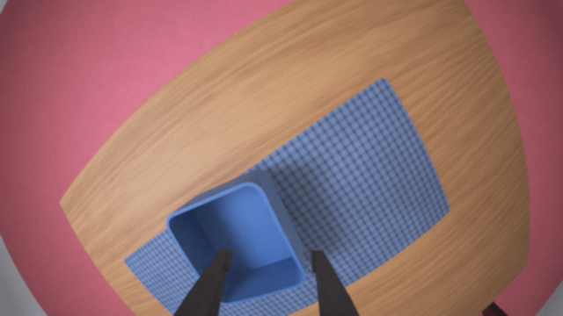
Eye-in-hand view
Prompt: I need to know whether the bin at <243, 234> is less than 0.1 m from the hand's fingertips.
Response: no

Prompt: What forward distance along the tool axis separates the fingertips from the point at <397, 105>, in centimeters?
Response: 17.4 cm along the approach axis.

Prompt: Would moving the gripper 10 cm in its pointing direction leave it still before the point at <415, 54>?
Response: yes

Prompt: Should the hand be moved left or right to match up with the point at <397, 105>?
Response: Right, no doubt.

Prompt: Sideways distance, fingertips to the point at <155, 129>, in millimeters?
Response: 185 mm to the left.

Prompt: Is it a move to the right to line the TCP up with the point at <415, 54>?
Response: yes

